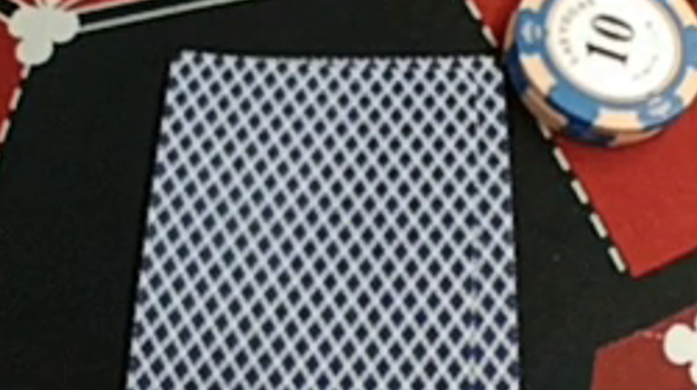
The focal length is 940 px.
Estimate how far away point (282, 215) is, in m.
0.176
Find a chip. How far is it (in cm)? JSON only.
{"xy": [606, 57], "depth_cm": 17.7}
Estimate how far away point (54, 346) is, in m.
0.172
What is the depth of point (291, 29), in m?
0.193
